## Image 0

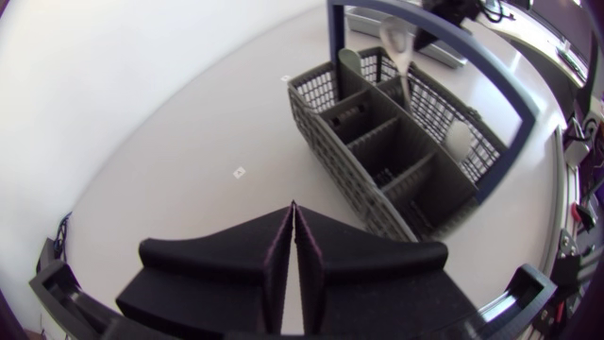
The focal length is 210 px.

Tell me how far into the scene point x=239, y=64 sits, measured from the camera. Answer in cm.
52.8 cm
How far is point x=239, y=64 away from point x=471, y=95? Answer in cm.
56.8 cm
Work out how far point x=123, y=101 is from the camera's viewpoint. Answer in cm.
42.9 cm
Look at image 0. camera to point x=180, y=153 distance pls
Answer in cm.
38.5 cm
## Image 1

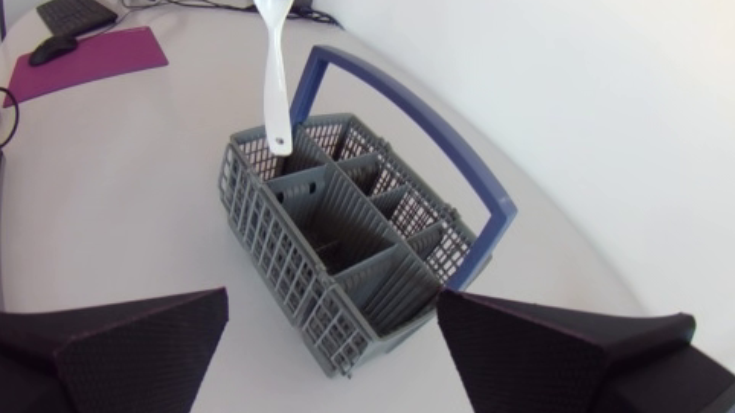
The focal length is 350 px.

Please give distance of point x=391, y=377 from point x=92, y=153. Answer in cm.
46.1 cm
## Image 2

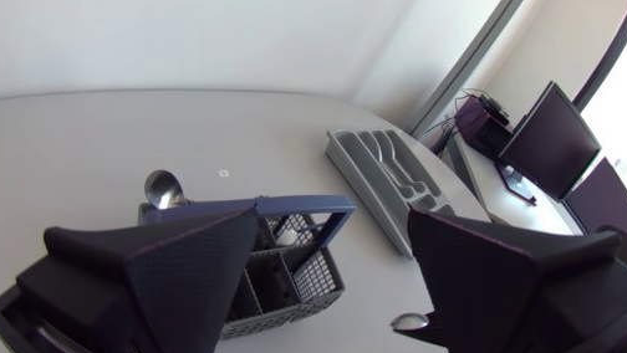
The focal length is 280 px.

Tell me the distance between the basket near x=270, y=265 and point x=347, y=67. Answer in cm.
74.7 cm
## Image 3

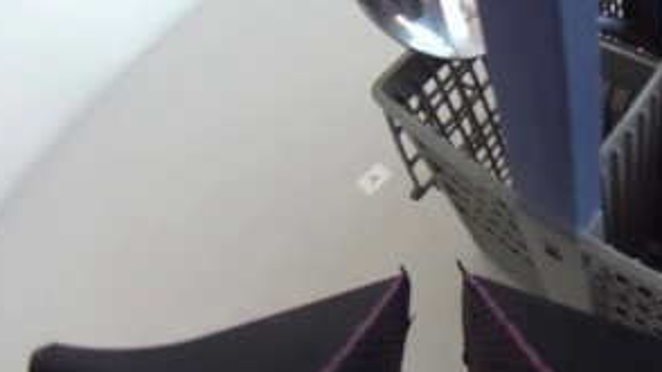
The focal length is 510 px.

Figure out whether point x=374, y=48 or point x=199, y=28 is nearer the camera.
point x=374, y=48
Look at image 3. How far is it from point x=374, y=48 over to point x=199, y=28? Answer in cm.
24.6 cm
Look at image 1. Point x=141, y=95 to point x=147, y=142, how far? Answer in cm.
13.5 cm
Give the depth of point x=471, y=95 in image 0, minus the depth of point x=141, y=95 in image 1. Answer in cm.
-14.8 cm
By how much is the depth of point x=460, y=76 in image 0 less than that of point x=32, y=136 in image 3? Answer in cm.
19.0 cm
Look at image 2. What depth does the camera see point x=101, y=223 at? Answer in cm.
33.3 cm
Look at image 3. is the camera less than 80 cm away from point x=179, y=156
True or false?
true
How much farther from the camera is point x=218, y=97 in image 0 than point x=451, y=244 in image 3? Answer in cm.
21.0 cm
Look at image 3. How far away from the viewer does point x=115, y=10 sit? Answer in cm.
52.3 cm
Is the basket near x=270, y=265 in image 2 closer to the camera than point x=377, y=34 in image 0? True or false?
true
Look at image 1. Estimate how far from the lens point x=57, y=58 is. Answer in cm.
45.2 cm
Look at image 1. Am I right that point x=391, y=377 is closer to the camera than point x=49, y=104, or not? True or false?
true
